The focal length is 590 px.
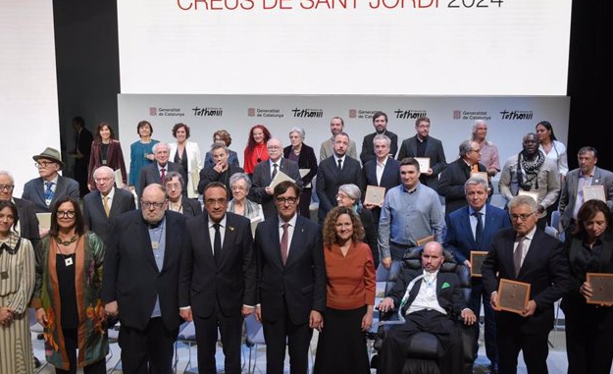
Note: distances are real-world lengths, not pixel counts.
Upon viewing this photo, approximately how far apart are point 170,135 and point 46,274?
5349 mm

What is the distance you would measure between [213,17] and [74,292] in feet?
16.7

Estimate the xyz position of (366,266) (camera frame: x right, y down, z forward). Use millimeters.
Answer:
(378, 502, 3761)

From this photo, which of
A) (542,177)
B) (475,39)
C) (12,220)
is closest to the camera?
(12,220)

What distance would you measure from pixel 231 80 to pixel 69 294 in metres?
4.89

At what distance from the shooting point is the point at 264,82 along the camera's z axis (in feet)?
26.3

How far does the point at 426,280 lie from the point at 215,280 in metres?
1.41

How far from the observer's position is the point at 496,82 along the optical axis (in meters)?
7.73

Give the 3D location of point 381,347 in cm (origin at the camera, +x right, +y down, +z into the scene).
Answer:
(47, 101, 375)

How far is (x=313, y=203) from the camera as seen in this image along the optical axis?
8.72 m

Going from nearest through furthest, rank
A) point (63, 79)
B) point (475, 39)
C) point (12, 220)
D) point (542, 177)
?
point (12, 220) < point (542, 177) < point (475, 39) < point (63, 79)

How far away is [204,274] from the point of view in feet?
12.0

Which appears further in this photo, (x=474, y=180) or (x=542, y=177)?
(x=542, y=177)

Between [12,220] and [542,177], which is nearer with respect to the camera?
[12,220]

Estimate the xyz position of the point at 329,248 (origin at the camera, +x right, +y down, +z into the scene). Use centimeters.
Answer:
(14, 39, 376)

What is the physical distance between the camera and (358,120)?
8.62 m

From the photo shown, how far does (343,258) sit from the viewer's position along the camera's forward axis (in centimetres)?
372

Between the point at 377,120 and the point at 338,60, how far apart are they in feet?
4.60

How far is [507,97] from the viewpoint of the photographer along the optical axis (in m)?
8.36

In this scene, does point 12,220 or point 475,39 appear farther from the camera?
point 475,39

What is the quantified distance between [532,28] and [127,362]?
6.31m

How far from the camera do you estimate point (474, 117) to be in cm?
849

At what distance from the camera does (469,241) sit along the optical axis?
169 inches
